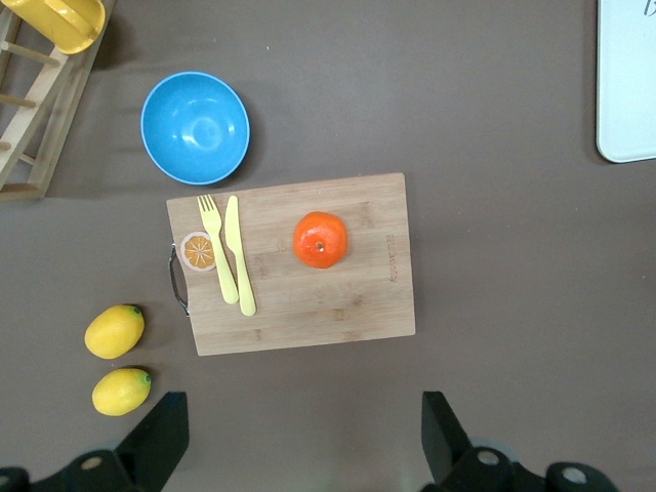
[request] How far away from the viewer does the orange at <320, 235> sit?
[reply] 20 in.
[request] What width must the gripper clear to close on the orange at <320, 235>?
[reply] 3 in.
